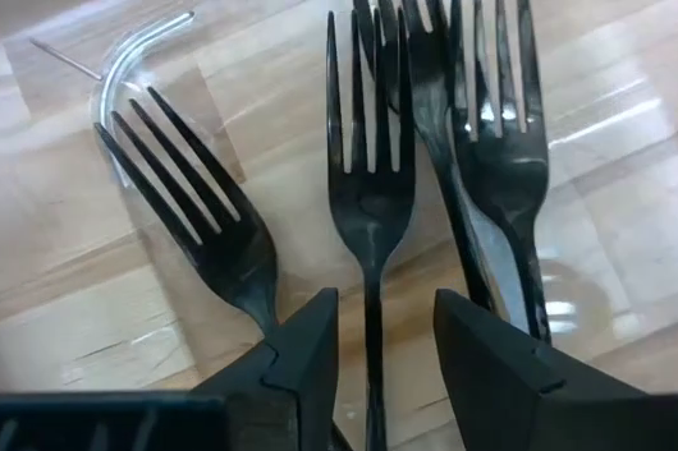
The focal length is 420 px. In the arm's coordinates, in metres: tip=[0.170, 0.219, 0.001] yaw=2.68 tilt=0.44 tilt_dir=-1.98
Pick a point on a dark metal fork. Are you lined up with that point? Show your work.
Dark metal fork: at (502, 160)
Spot straight below the gripper: (386, 303)
Error right in the picture ≈ 0.032 m
Error up in the picture ≈ 0.039 m
Picture right, in the arm's axes = (cos(yaw), sin(yaw)) = (cos(2.68), sin(2.68)) = (-0.895, 0.445)
Picture up, in the arm's axes = (-sin(yaw), cos(yaw)) = (-0.445, -0.895)
Move = error right * picture right + error up * picture up = 0.032 * (-0.895, 0.445) + 0.039 * (-0.445, -0.895) = (-0.046, -0.021) m
Target = tip + move = (0.170, 0.219) + (-0.046, -0.021) = (0.124, 0.198) m
Length of the move = sqrt((-0.046)^2 + (-0.021)^2) = 0.051 m
Lined up (within 0.02 m)? 0.051 >= 0.02, so no
